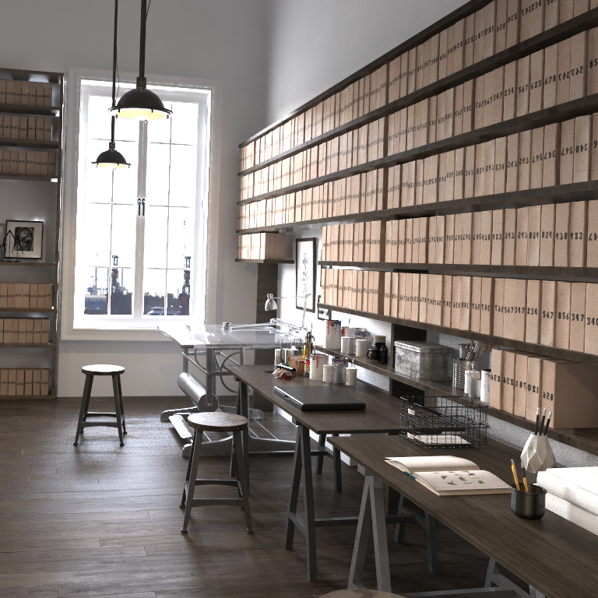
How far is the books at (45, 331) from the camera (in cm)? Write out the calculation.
Edges: (45, 318), (44, 343)
Real span ≈ 23.9 cm
Span in the image = sqrt((45 - 44)^2 + (343 - 318)^2) = 25 px
Focal length ≈ 690 px
Depth = focal length * real span / span in the image = 690 * 23.9 / 25 = 659.6 cm
